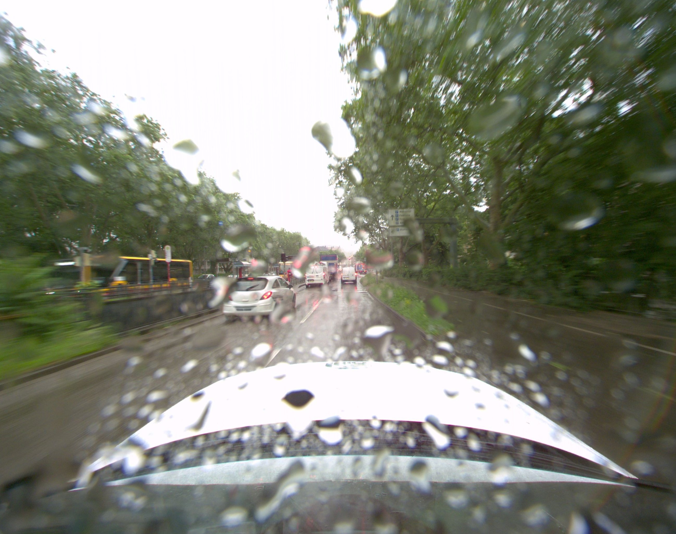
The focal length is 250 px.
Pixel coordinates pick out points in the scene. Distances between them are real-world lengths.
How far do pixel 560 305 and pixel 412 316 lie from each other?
190 inches

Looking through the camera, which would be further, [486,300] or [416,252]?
[416,252]

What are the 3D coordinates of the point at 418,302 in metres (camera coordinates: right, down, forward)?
(3.05, 1.32, 9.58)

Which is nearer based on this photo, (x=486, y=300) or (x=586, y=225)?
(x=586, y=225)

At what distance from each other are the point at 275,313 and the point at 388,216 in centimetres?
1199

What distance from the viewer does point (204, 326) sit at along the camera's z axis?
7.87 meters

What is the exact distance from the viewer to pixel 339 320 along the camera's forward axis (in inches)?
1526

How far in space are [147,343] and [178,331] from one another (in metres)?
1.05

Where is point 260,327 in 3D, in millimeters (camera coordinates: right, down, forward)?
(-2352, 1821, 7722)

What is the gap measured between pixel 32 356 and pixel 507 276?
14163 mm

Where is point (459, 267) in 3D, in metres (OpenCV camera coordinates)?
(7.12, 0.01, 14.73)

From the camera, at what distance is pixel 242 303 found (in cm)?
785

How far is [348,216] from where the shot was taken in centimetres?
3598

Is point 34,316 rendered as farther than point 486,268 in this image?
No

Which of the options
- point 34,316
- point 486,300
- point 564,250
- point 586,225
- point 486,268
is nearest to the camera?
point 34,316

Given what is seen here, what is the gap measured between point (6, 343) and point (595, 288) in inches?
536

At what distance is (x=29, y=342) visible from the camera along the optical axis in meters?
5.08

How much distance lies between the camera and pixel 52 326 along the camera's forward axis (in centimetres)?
535

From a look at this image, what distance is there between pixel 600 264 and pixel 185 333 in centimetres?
1160

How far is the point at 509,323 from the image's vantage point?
6169mm

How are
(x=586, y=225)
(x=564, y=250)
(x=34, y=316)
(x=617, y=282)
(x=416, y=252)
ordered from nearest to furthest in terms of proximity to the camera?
(x=34, y=316), (x=617, y=282), (x=586, y=225), (x=564, y=250), (x=416, y=252)

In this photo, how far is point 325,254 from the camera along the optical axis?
3945 centimetres

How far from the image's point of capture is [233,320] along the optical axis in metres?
7.64
